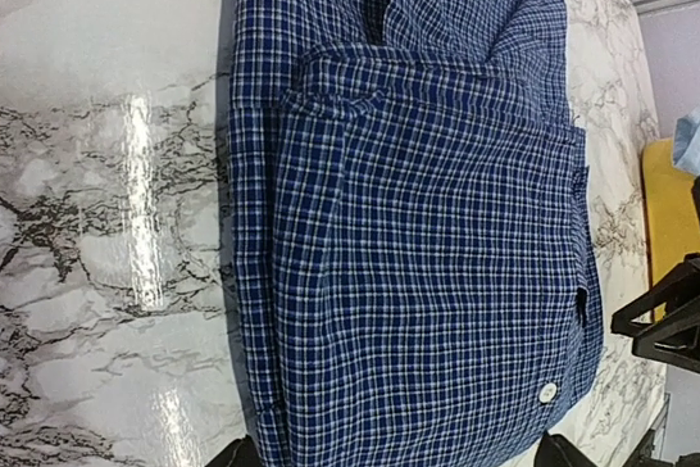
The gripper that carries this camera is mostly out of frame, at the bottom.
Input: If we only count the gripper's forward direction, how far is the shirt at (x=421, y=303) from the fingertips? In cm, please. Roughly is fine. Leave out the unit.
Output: 9
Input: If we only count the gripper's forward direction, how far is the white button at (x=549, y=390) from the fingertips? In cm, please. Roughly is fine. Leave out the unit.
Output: 11
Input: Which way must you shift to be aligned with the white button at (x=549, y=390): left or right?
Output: right
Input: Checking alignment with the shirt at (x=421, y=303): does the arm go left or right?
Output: right
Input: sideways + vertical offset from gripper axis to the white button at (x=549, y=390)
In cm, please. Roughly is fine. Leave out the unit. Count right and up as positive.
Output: [9, -9]
